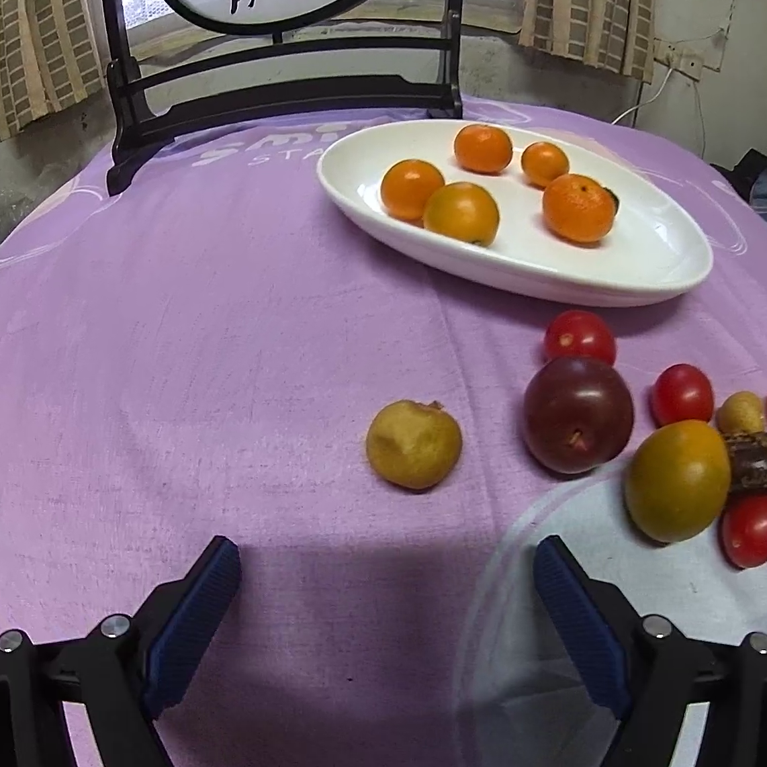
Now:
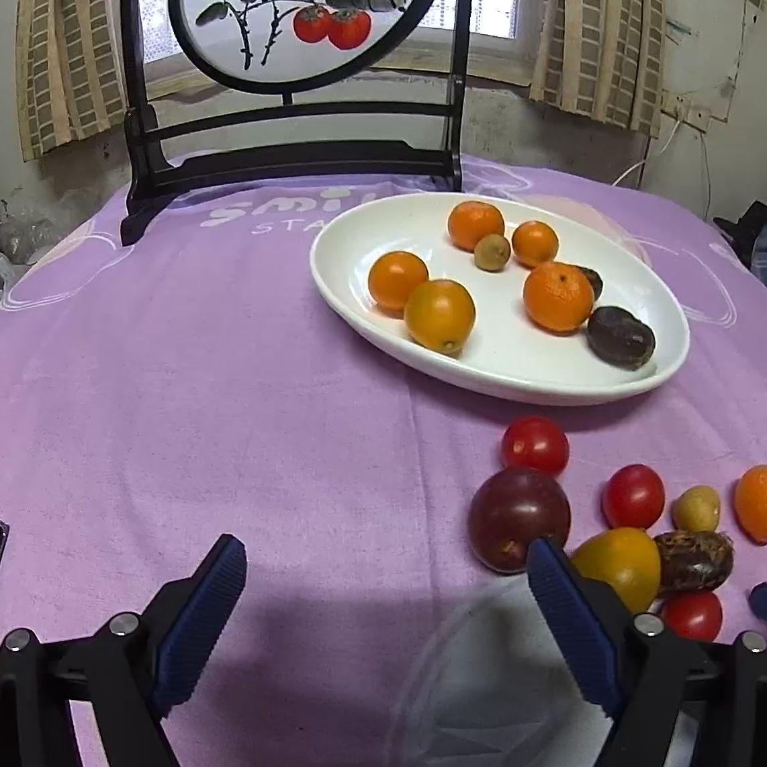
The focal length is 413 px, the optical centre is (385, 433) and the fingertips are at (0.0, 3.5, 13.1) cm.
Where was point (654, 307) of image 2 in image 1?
[672, 224]
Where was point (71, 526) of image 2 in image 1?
[63, 470]
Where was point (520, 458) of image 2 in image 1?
[569, 351]
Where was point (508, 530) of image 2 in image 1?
[574, 416]
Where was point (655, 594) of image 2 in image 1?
[727, 491]
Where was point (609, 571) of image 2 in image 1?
[681, 462]
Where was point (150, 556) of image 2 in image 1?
[154, 488]
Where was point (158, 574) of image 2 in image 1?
[162, 509]
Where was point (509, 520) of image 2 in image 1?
[572, 406]
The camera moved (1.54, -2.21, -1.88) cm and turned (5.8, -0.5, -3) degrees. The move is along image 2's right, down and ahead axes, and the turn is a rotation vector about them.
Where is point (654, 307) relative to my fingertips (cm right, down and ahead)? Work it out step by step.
Match in image 1: (672, 224)
Lens distortion: too large to triangulate
Depth: about 24.3 cm
Right of the camera: about 19.5 cm
Down from the camera: about -9.1 cm
Offset = (right, down, depth) - fingertips = (19.5, -9.1, 24.3) - (0.0, 3.5, 13.1) = (19.5, -12.6, 11.2) cm
Between the fingers? no
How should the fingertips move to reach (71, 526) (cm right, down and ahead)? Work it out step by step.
Match in image 1: (63, 470)
Lens distortion: too large to triangulate
Depth: about 14.7 cm
Right of the camera: about -14.5 cm
Down from the camera: about 4.3 cm
Offset = (right, down, depth) - fingertips = (-14.5, 4.3, 14.7) - (0.0, 3.5, 13.1) = (-14.5, 0.8, 1.6) cm
Between the fingers? no
